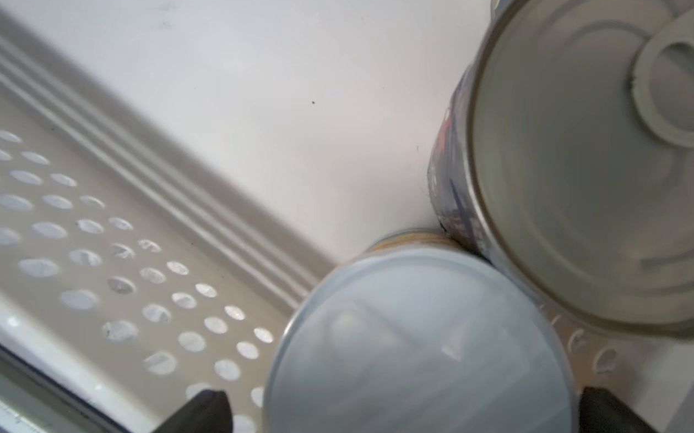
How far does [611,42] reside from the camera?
64 mm

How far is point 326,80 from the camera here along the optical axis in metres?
0.178

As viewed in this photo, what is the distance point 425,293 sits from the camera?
0.287ft

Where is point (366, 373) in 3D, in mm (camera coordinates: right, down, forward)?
(5, 35, 90)

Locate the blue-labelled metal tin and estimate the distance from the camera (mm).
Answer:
[646,137], 63 mm

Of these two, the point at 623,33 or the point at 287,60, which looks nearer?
the point at 623,33

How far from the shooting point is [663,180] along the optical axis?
0.063 metres

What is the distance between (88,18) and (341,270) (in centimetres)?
18.7

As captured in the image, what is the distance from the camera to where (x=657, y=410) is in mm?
85

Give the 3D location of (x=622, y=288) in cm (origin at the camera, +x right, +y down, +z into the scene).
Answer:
(5.4, 1.3, 6.6)

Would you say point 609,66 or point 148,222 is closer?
point 609,66

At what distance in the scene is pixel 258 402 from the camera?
0.420ft

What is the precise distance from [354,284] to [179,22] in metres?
0.162

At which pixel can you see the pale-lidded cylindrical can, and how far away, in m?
(418, 361), 0.087 m

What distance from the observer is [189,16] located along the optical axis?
188 mm

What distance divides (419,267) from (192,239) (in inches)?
5.17

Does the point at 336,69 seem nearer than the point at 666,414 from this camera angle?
No

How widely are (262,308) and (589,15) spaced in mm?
158

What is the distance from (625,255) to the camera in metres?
0.065
